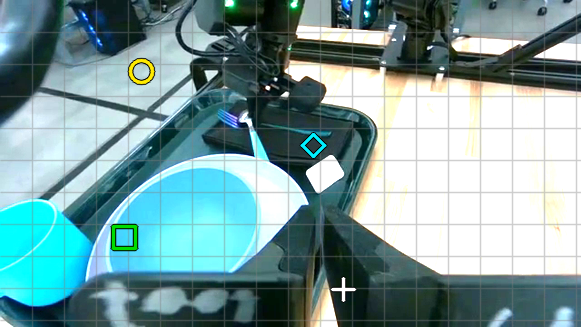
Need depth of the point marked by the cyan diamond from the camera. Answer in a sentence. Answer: That's 45.1 centimetres.
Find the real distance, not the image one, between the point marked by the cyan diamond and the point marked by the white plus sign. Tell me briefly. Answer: Straight line: 38.1 centimetres.
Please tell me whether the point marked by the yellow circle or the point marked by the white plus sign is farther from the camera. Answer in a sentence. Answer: The point marked by the yellow circle lies farther out.
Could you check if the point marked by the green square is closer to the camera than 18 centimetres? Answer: No
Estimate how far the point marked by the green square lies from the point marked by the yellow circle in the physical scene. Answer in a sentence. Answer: I'd say 275.9 centimetres.
